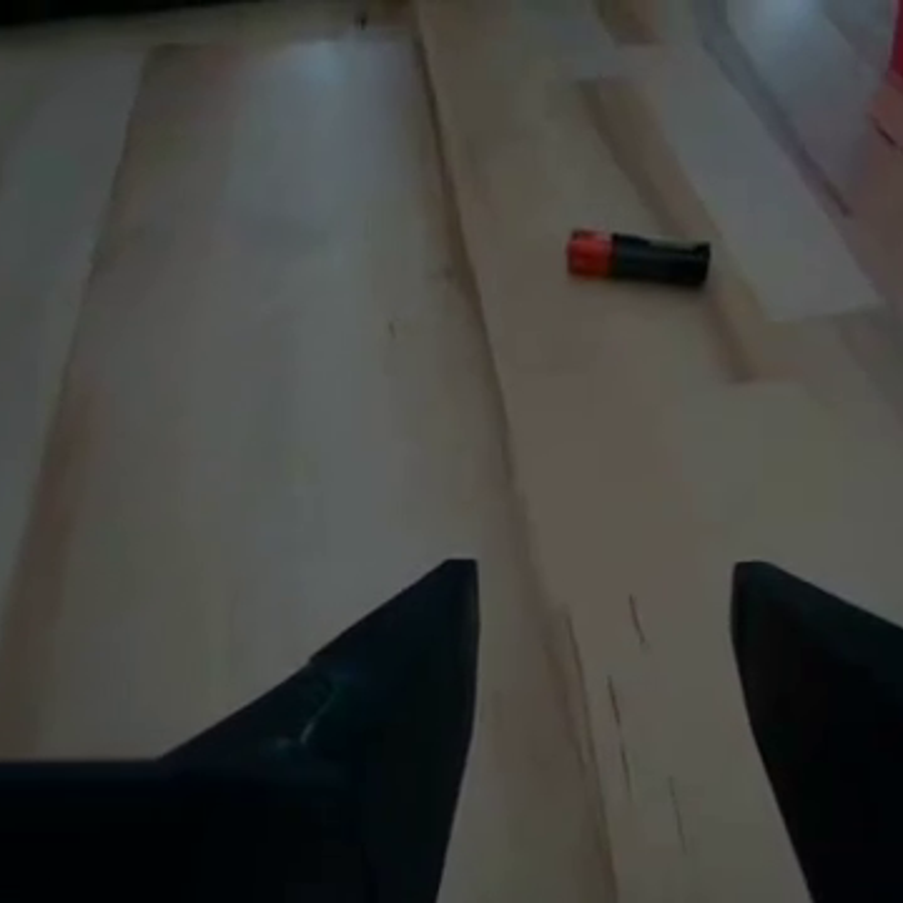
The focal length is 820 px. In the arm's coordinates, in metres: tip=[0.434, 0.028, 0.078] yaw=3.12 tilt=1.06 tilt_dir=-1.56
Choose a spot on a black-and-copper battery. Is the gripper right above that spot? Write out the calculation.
Black-and-copper battery: pixel (608, 254)
Going straight down, the gripper lands at: (598, 800)
Offset right in the picture ≈ 0.013 m
Offset up in the picture ≈ 0.176 m
Picture right, in the arm's axes = (cos(yaw), sin(yaw)) = (cos(3.12), sin(3.12)) = (-1.000, 0.022)
Picture up, in the arm's axes = (-sin(yaw), cos(yaw)) = (-0.022, -1.000)
Move = offset right × picture right + offset up × picture up = 0.013 × (-1.000, 0.022) + 0.176 × (-0.022, -1.000) = (-0.017, -0.176) m
Goal = tip + move = (0.434, 0.028) + (-0.017, -0.176) = (0.417, -0.148) m
Distance to move = √((-0.017)² + (-0.176)²) = 0.177 m
Lined up (within 0.02 m)? 0.177 ≥ 0.02, so no
